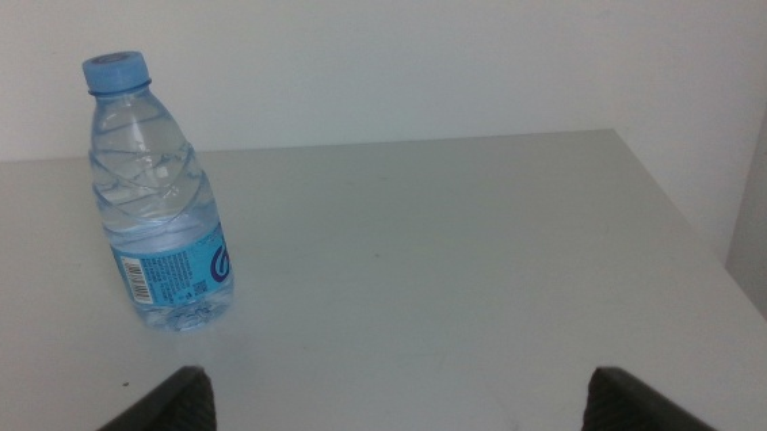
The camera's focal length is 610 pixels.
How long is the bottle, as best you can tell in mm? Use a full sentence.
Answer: Based on the photo, the length of the bottle is estimated at 167 millimetres.
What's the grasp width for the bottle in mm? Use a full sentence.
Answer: The estimated width of the bottle is 62 millimetres.
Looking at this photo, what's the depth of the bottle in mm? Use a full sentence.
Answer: The bottle has a depth from the camera of 339 millimetres.
